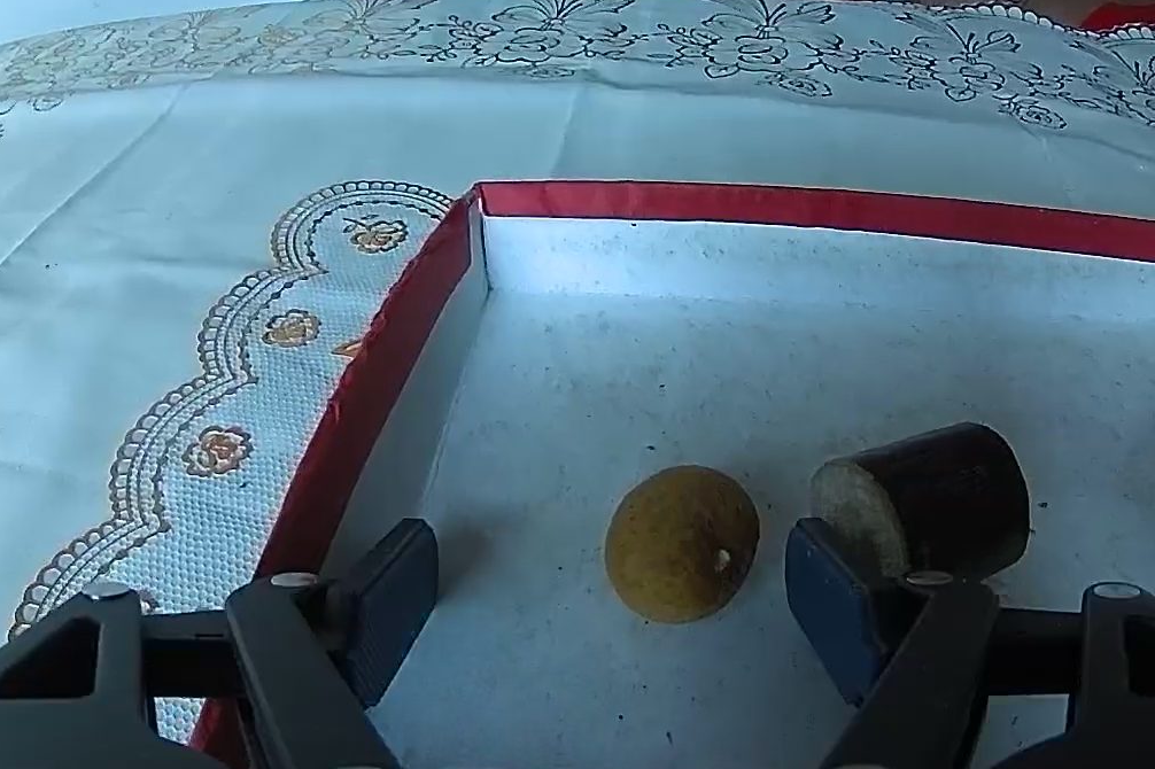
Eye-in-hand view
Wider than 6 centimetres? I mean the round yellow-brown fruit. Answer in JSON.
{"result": false}
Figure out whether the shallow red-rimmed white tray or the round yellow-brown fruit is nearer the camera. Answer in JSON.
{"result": "round yellow-brown fruit"}
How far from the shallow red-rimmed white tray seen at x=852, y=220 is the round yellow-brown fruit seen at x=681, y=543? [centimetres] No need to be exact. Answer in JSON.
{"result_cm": 12}
